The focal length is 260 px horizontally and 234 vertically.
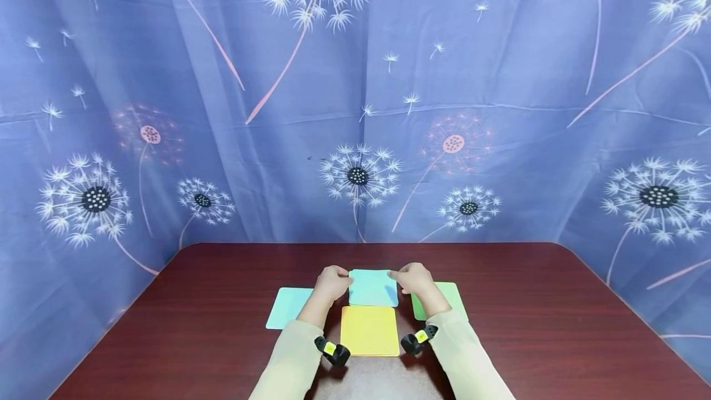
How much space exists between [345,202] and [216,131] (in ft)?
1.015

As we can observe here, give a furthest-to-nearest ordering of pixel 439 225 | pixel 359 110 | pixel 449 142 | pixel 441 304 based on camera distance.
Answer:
pixel 439 225
pixel 449 142
pixel 359 110
pixel 441 304

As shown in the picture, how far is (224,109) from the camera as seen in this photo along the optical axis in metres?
0.488

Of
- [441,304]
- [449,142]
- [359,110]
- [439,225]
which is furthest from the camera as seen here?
[439,225]

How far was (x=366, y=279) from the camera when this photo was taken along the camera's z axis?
58.7 cm

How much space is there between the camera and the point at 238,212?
0.630m

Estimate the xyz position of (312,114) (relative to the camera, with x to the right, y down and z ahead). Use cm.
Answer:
(-7.2, -17.5, 48.8)

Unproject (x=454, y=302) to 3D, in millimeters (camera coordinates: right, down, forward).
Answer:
(202, 226, 522)

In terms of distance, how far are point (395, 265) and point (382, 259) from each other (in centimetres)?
3.9

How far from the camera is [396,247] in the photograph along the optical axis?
0.695 metres

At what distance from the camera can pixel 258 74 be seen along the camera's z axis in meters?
0.452

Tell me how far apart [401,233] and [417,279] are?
0.694ft

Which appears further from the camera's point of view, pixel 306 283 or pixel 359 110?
pixel 306 283

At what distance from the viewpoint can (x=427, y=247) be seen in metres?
0.683

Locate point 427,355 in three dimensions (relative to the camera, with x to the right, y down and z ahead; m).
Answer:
(0.125, 0.286, 0.436)

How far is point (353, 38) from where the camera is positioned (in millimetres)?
414

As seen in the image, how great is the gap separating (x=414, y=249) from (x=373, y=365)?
319mm

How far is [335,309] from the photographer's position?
521mm

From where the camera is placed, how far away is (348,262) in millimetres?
643

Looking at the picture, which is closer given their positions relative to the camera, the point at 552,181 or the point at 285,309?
the point at 285,309

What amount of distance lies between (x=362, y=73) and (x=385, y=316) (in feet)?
1.610

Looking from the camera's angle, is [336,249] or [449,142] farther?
[336,249]

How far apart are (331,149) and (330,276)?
0.275 metres
